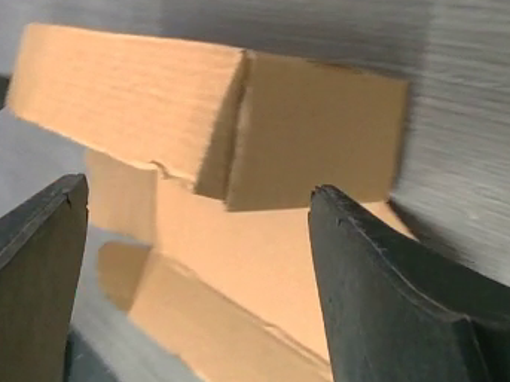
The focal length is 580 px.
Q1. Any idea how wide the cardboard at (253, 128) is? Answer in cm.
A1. About 4.8 cm, judging by the image.

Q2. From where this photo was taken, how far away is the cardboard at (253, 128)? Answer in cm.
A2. The cardboard at (253, 128) sits about 18.7 cm away.

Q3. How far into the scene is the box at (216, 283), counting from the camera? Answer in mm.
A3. The depth is 345 mm.

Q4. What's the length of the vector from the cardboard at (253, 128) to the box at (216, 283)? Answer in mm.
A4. That's roughly 184 mm.

